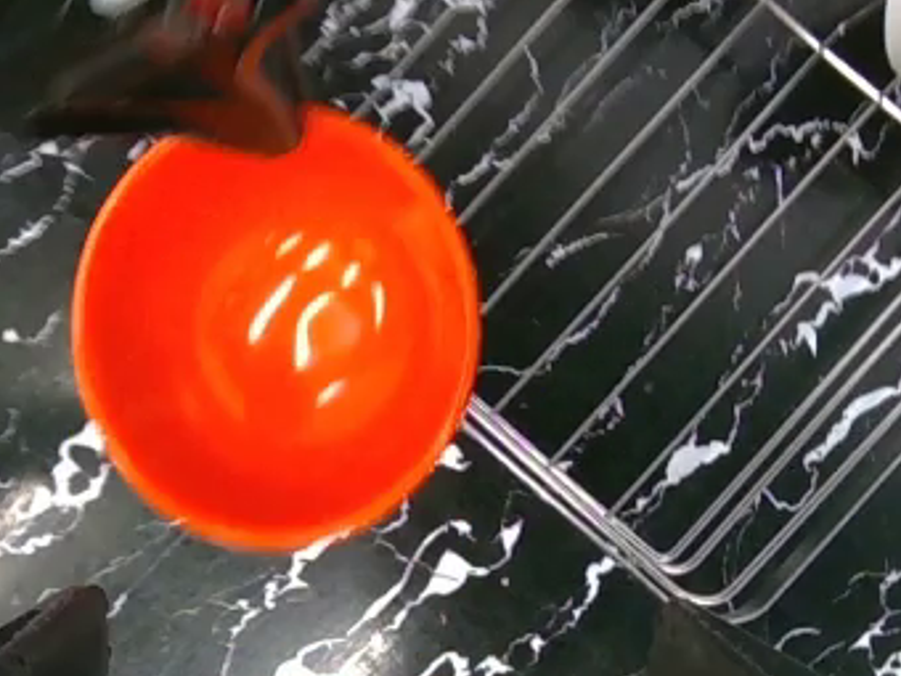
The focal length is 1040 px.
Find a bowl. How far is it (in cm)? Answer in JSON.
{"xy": [274, 311], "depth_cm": 29.2}
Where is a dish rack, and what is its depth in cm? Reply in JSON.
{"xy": [785, 245], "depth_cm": 42.7}
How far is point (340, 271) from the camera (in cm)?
28.7
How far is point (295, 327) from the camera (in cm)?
29.1
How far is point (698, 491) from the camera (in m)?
0.426
